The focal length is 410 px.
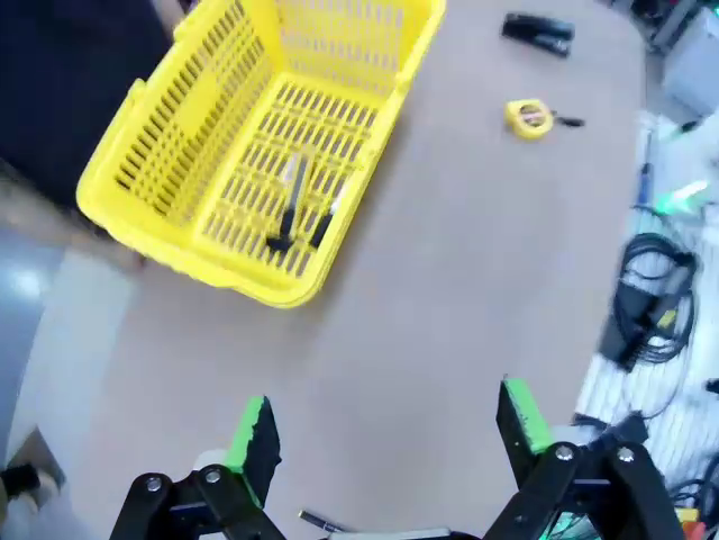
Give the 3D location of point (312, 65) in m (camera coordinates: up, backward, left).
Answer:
(0.286, -0.506, 0.062)

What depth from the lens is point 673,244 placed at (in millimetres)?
614

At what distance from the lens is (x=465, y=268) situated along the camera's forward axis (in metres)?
0.48

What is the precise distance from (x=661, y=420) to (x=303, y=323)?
652 millimetres

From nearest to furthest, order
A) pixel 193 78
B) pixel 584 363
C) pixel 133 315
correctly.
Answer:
pixel 193 78 → pixel 584 363 → pixel 133 315

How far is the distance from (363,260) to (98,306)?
1.326ft

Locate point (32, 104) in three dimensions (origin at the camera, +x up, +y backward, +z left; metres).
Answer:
(0.207, -0.346, 0.396)

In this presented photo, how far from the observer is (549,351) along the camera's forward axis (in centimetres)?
46.0

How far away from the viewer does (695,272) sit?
0.56 meters

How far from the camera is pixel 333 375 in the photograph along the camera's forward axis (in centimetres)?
46.6

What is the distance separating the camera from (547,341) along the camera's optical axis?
1.518ft

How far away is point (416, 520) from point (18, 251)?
81.90 inches

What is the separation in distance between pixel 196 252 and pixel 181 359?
13.8 centimetres

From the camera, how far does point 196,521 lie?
88 millimetres

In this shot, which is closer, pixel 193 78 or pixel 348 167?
pixel 193 78

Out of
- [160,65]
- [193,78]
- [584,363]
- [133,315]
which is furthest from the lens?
[133,315]

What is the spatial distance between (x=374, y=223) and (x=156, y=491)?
1.433ft

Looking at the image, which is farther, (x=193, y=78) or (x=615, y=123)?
(x=615, y=123)

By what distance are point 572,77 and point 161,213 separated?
629mm

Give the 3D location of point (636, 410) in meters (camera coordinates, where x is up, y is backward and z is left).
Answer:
(-0.236, -0.565, -0.484)

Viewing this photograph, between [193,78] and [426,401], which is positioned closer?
[193,78]

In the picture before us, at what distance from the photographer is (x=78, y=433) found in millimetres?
479

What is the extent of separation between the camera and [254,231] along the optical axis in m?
0.50
